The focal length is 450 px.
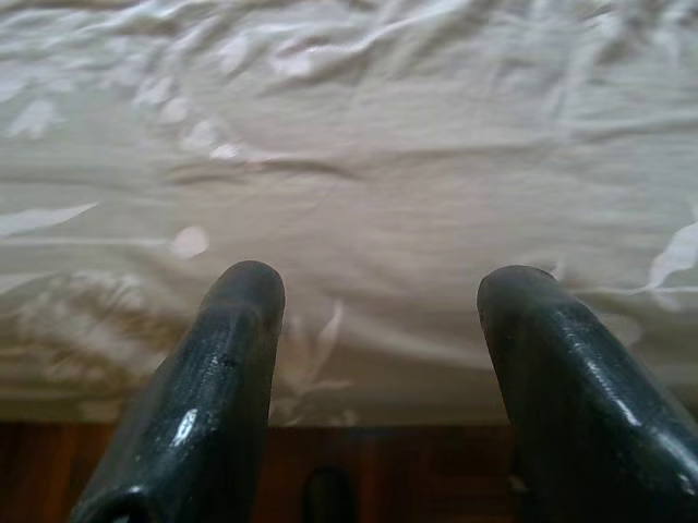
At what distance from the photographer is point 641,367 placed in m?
0.061

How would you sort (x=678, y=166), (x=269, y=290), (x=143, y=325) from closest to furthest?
(x=269, y=290) < (x=143, y=325) < (x=678, y=166)

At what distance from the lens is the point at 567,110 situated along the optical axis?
0.309m

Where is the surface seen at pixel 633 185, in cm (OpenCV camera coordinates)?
(18.9, -4.7, 29.1)

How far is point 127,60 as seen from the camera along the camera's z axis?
0.307 meters

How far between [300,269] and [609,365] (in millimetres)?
215

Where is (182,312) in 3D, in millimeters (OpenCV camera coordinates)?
(-100, 33, 260)

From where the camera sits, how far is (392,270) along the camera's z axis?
0.267m

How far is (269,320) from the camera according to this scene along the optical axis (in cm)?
8.4

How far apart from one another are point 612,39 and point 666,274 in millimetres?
184

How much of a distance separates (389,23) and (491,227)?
0.569ft

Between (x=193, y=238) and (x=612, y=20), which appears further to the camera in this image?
(x=612, y=20)

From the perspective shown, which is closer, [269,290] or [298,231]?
[269,290]

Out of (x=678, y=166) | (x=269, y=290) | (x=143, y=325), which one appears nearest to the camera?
(x=269, y=290)

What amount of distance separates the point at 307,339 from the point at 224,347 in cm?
20.3

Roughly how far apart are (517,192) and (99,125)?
0.278 meters

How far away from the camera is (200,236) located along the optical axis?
26.8cm

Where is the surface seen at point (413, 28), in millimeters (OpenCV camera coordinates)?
(47, -170, 325)

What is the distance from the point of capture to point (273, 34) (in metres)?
0.319

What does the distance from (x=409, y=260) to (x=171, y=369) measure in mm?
217

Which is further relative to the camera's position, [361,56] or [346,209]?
[361,56]

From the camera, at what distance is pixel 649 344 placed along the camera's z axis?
0.884ft

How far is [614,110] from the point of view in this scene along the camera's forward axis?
0.311 m
